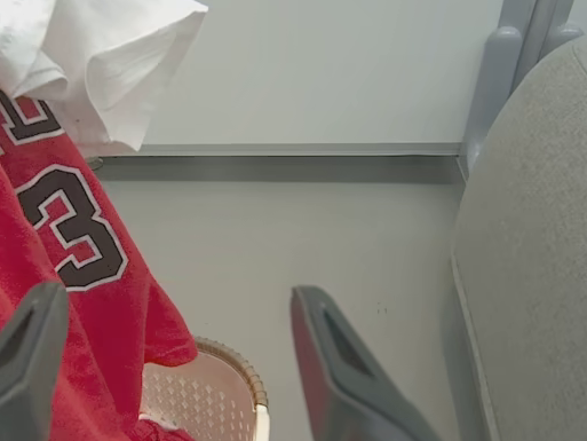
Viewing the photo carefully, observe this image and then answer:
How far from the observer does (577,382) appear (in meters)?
0.34

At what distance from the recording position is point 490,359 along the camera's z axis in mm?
471

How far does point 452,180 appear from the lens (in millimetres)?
906

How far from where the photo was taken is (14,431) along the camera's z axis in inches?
2.90

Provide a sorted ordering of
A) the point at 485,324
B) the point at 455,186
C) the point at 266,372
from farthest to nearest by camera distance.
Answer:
the point at 455,186 → the point at 266,372 → the point at 485,324

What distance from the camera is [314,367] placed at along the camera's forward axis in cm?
9.4

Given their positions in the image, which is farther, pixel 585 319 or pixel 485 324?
pixel 485 324

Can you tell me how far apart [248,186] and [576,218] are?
0.56 meters

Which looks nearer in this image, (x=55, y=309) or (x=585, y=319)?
(x=55, y=309)

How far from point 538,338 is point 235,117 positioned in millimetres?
540

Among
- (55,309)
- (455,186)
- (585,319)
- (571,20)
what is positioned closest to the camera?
(55,309)

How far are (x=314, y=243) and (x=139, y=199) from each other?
0.28 metres

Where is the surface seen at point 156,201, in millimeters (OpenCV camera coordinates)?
(-213, -30, 863)

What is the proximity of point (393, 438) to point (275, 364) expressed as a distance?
56.6 centimetres

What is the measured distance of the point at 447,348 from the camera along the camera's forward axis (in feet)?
2.15

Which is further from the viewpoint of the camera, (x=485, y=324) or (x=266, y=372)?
(x=266, y=372)

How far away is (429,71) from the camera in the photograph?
789 millimetres

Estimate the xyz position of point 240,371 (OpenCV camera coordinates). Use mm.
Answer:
(-41, 121, 441)

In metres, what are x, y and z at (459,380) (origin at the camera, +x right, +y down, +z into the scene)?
(0.167, 0.167, 0.624)

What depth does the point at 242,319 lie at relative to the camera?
26.67 inches

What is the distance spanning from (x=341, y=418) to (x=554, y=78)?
18.01 inches

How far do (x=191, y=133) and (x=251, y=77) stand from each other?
0.12 meters

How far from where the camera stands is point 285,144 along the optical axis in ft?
2.80
